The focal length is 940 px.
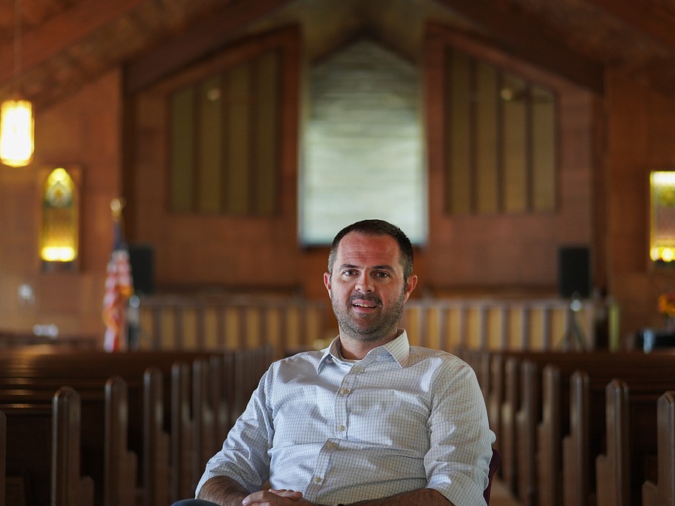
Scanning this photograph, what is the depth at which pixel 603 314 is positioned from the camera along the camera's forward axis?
1118cm

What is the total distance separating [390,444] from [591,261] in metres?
10.2

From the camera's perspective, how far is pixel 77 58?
11486 mm

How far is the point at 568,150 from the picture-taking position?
42.0 ft

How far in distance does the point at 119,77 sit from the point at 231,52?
1.78 meters

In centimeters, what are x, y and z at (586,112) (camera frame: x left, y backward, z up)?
(-334, -1267, 189)

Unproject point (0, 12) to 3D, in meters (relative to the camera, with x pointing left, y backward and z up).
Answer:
(3.42, -9.60, 2.44)

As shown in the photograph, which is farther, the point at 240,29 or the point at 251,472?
the point at 240,29

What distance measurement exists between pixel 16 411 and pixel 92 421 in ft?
2.11

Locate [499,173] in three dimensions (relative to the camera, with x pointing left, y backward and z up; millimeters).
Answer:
(-2301, -13388, 1124)

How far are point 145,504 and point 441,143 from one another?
400 inches

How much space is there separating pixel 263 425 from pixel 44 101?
1059cm

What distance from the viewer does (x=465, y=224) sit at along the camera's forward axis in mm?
13512

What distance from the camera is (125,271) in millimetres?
10490

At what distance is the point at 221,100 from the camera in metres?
13.5

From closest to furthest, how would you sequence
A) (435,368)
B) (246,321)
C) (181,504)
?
(181,504)
(435,368)
(246,321)

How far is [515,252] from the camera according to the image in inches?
517

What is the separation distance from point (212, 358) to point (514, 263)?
26.2 ft

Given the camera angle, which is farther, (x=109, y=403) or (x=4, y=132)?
(x=4, y=132)

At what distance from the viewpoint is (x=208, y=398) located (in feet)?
18.7

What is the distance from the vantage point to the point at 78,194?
12.2m

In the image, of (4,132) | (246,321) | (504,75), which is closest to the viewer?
(4,132)

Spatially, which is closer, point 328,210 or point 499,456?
point 499,456
